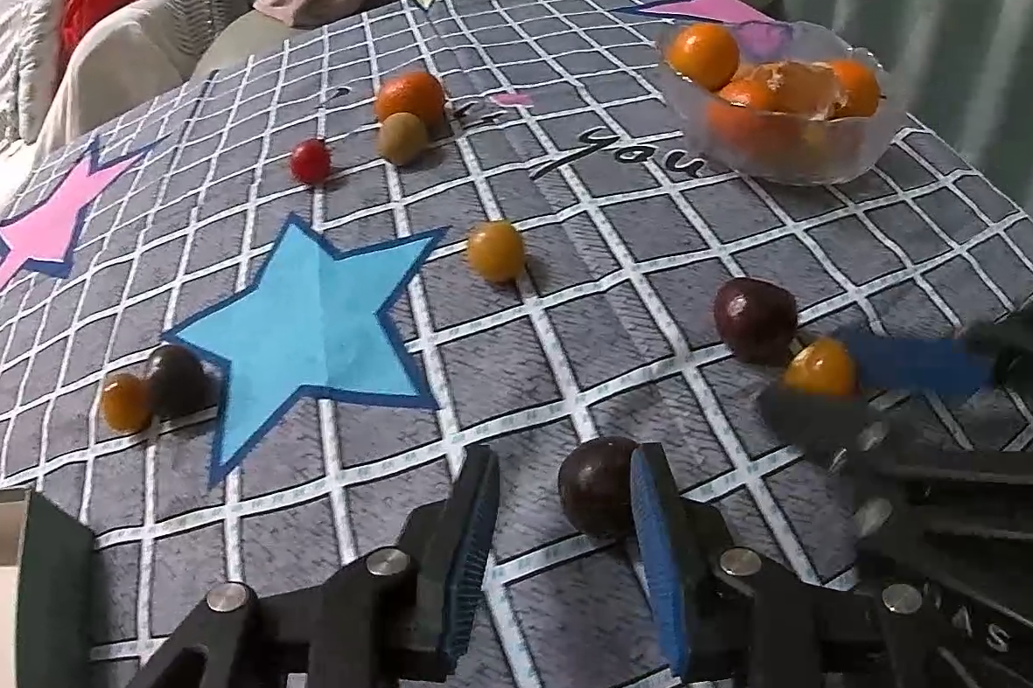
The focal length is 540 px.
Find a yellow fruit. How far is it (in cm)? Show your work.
Location: (495, 249)
Opposite edges: (487, 222), (503, 285)
Span in the image = sqrt((503 - 487)**2 + (285 - 222)**2) = 65 px
Physical span ~ 2.4 cm
Depth = focal length * physical span / span in the image = 540 * 2.4 / 65 = 19.9 cm
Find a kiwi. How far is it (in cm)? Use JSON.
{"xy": [401, 137], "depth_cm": 24.9}
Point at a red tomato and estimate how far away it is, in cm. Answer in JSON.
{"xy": [310, 159], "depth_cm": 24.5}
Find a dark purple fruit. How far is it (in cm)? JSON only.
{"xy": [598, 487], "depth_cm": 12.7}
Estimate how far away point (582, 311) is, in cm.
19.0
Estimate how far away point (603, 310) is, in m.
0.190
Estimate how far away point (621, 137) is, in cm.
26.5
